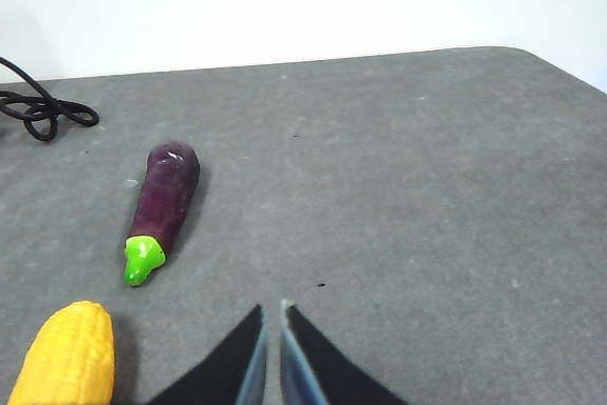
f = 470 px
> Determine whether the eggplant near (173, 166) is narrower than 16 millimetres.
No.
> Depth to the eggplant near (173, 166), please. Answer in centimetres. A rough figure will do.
~38 centimetres.
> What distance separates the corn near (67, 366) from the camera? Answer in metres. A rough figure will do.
~0.22 metres.
